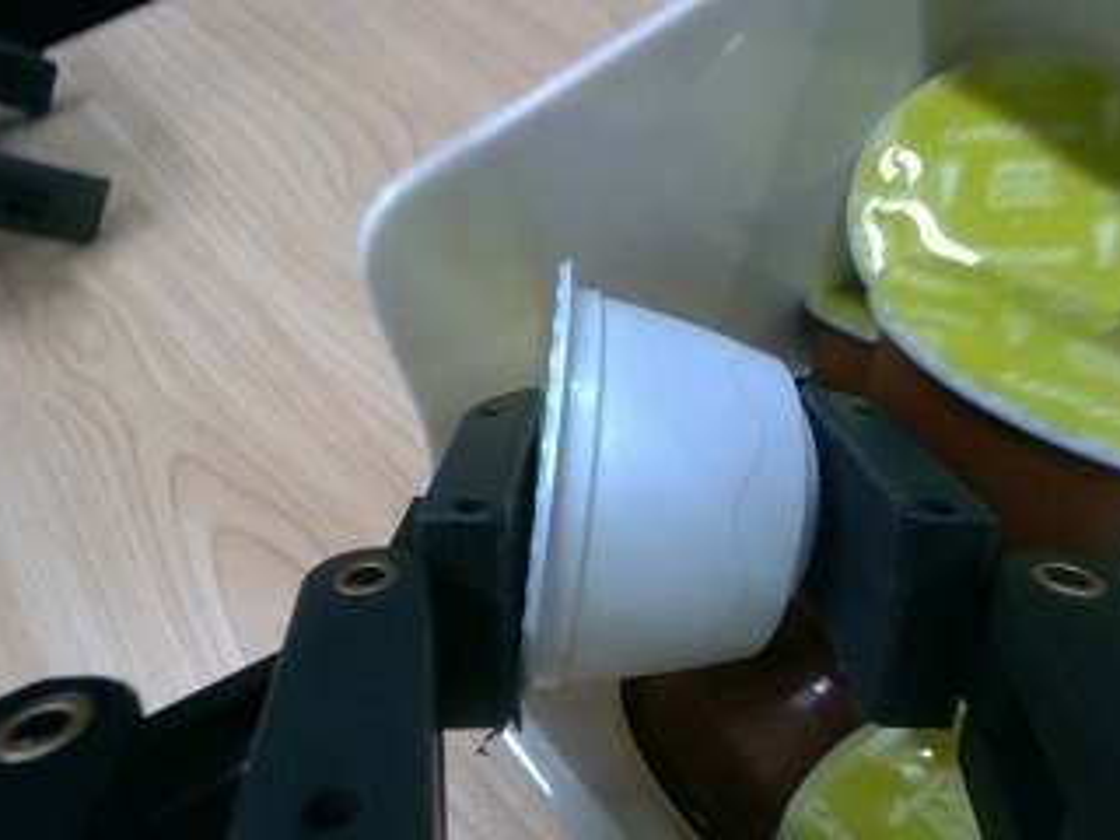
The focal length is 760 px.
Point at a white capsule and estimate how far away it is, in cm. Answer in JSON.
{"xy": [666, 491], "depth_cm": 7.9}
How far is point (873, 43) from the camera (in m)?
0.127
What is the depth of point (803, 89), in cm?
12.2
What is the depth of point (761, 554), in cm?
8.2
